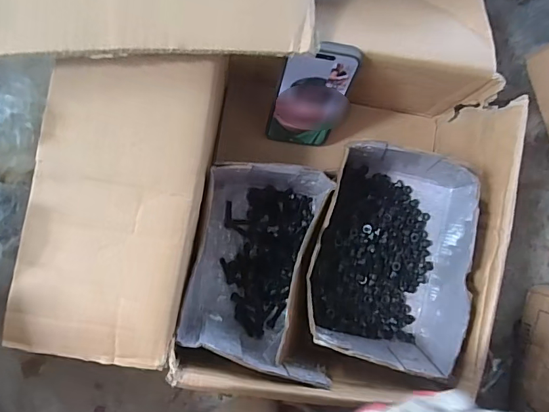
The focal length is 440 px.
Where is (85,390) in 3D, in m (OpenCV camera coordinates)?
(-0.212, 0.207, 0.503)

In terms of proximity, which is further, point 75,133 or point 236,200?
point 236,200

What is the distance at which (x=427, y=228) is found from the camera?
1.701ft

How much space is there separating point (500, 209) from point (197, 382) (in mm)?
332

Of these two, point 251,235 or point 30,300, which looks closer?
point 30,300

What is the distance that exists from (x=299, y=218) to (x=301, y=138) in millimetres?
93

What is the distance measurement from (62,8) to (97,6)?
0.093 ft

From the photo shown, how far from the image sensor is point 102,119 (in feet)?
1.25

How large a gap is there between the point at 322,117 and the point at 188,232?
7.94 inches

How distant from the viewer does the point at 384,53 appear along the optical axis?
1.355ft

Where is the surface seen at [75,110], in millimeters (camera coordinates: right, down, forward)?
(-170, -82, 380)

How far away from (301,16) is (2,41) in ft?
0.80

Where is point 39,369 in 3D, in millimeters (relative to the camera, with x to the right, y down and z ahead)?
(-258, 180, 494)

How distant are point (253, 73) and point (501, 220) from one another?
0.978 feet

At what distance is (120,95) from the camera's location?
0.38 meters

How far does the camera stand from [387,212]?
509 mm

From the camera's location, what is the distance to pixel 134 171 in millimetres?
380

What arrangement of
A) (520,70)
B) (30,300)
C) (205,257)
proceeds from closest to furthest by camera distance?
1. (30,300)
2. (205,257)
3. (520,70)

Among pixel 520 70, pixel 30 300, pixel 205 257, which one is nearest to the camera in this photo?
pixel 30 300

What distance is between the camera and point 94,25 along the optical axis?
0.36m

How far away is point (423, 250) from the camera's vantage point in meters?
0.52

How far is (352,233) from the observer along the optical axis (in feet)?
1.63

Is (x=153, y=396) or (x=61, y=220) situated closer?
(x=61, y=220)
